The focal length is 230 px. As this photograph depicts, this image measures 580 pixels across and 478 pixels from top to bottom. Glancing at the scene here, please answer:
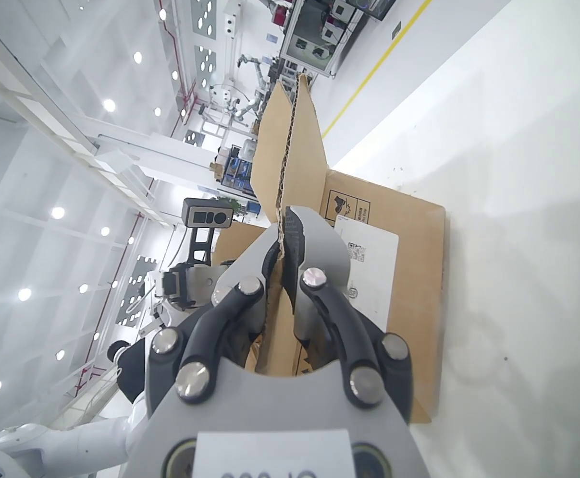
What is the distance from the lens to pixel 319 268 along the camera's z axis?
9.2 centimetres

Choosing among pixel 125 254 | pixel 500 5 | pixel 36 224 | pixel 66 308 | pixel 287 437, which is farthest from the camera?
pixel 125 254

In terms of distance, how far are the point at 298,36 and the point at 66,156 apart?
5.975m

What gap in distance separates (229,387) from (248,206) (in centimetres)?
727.0

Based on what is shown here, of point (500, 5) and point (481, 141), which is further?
point (500, 5)

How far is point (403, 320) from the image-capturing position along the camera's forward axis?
0.231m

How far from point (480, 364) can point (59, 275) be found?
331.54 inches

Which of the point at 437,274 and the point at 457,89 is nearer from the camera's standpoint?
the point at 437,274

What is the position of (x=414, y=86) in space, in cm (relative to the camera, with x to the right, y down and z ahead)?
(83.1, -101.7, 143.0)

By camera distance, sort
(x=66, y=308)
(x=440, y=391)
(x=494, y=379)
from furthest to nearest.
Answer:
(x=66, y=308) → (x=440, y=391) → (x=494, y=379)

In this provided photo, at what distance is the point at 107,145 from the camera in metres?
5.594

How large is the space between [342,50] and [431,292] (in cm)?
418.3

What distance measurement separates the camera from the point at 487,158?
0.789 ft

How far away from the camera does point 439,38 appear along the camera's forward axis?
127.4 centimetres

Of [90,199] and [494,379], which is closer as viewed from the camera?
[494,379]

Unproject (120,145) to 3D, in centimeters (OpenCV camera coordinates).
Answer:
(-452.4, -247.5, 577.2)

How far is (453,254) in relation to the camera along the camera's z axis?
0.851 ft

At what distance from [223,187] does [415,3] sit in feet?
19.354

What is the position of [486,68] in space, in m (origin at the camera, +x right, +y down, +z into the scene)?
(0.248, -0.213, 0.256)

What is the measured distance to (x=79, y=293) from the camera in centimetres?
654.8

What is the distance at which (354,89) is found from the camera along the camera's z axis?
2.457 metres

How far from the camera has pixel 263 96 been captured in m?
5.045

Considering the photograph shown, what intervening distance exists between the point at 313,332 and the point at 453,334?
230mm
